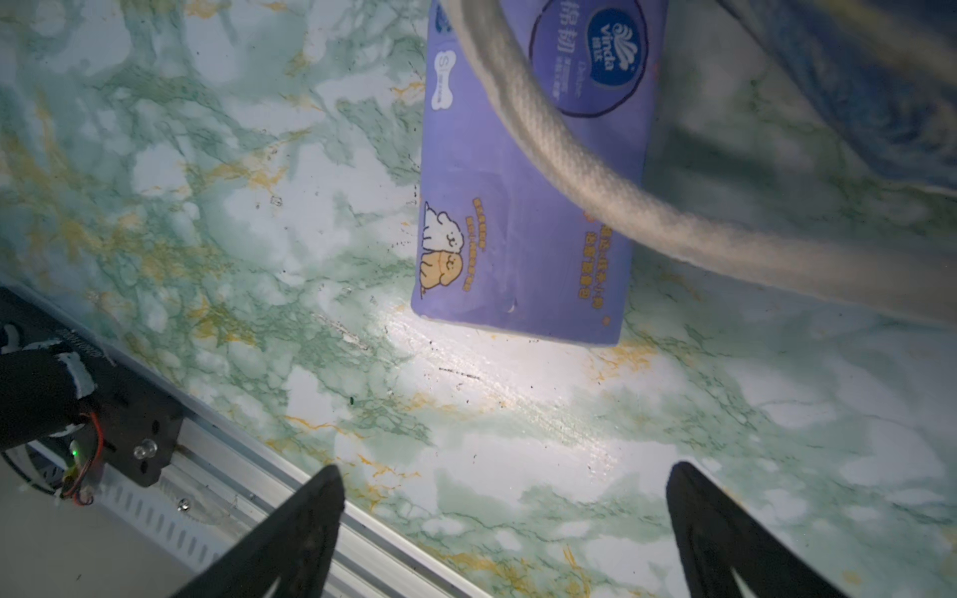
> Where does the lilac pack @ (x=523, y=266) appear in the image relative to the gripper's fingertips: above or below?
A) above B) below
A
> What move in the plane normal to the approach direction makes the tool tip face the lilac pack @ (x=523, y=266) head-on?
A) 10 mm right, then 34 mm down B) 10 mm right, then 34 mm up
B
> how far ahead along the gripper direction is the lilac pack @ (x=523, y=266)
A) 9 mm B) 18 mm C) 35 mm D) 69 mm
D
